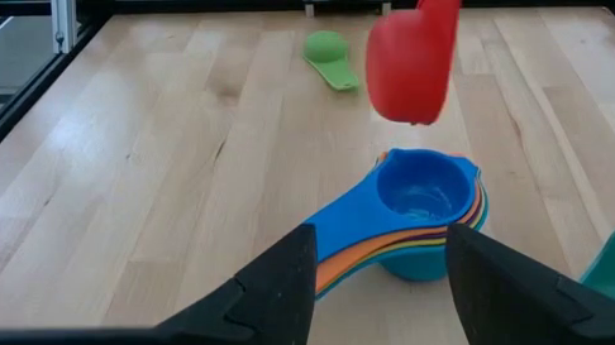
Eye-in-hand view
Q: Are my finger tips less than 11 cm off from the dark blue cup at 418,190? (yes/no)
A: no
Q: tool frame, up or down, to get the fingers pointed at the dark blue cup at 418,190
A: down
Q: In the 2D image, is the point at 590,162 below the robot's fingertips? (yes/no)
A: no
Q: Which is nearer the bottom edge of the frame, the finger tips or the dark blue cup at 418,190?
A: the finger tips
